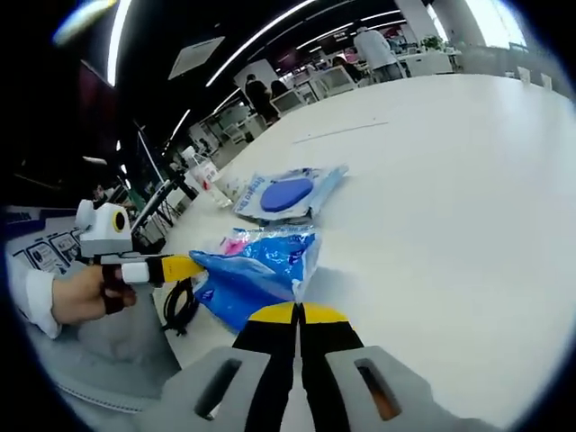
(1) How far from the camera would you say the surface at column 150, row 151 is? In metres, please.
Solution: 0.557 metres
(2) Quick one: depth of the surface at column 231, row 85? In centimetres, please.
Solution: 459.8 centimetres
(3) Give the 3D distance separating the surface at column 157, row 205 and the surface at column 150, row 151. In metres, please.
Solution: 0.230 metres
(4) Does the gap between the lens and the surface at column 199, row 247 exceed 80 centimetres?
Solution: no
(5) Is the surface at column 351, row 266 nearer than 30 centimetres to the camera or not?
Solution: yes
